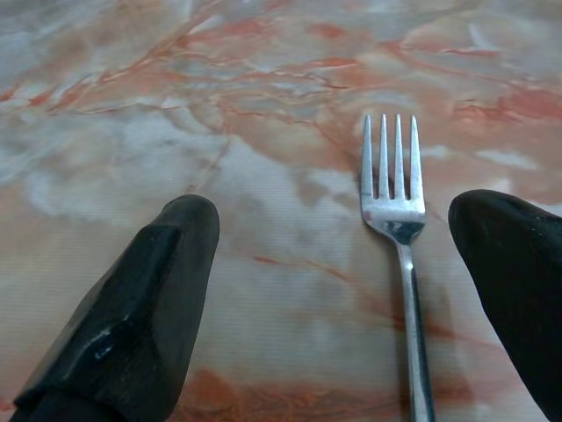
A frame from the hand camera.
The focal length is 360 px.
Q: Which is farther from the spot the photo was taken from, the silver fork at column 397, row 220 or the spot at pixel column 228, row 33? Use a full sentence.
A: Comparing the spot at pixel column 228, row 33 and the silver fork at column 397, row 220, the more distant object is the spot at pixel column 228, row 33.
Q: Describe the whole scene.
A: A metal fork lies on a marble-patterned surface in mixed grey, cream and reddish-orange tones, with its tines pointing away from the camera. Two black gripper fingers reach in from the lower left and the right, with the fork between them. Nothing else is resting on the surface in view.
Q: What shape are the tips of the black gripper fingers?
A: The tips of the black gripper fingers are rounded.
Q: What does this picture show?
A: It shows a metal fork lying on a marble-patterned surface between two black gripper fingers.
